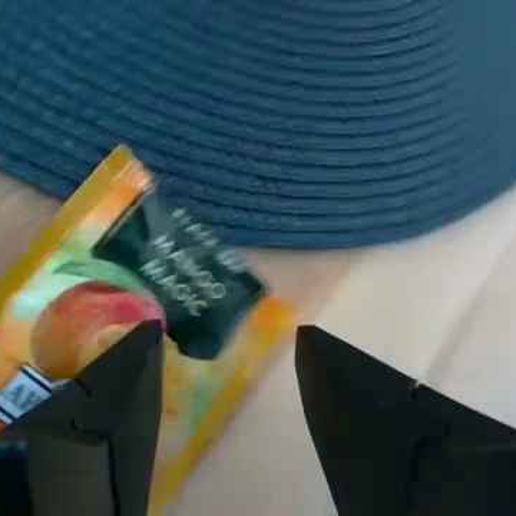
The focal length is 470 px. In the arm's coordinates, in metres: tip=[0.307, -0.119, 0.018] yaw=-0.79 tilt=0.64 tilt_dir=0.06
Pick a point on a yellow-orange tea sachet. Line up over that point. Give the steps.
Yellow-orange tea sachet: pixel (106, 304)
Where the gripper would land: (214, 341)
Offset right in the picture: about -0.028 m
Offset up in the picture: about 0.009 m
Picture right, in the arm's axes = (cos(yaw), sin(yaw)) = (cos(-0.79), sin(-0.79)) = (0.704, -0.710)
Picture up, in the arm's axes = (-sin(yaw), cos(yaw)) = (0.710, 0.704)
Move = offset right * picture right + offset up * picture up = -0.028 * (0.704, -0.710) + 0.009 * (0.710, 0.704) = (-0.013, 0.026) m
Goal = tip + move = (0.307, -0.119) + (-0.013, 0.026) = (0.294, -0.093) m
Length of the move = sqrt((-0.013)^2 + 0.026^2) = 0.029 m
Lined up before the move (within 0.02 m)? 0.029 >= 0.02, so no
